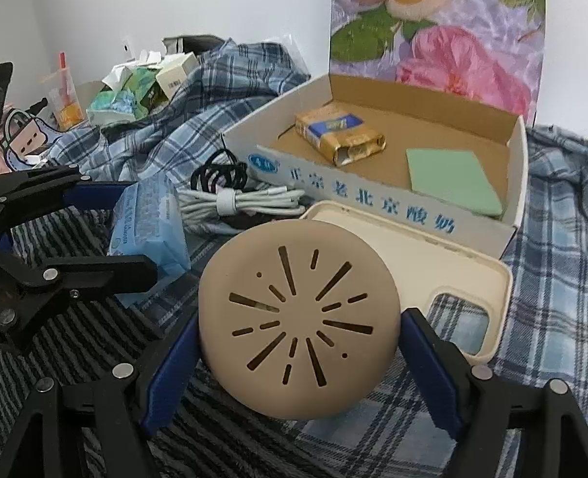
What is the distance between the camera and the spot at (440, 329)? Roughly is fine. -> 14 cm
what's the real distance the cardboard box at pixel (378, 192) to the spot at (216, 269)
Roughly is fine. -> 12 cm
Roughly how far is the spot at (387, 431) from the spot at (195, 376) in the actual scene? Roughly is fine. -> 9 cm
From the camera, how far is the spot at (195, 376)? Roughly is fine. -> 13 cm
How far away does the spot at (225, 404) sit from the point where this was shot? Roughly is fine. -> 12 cm
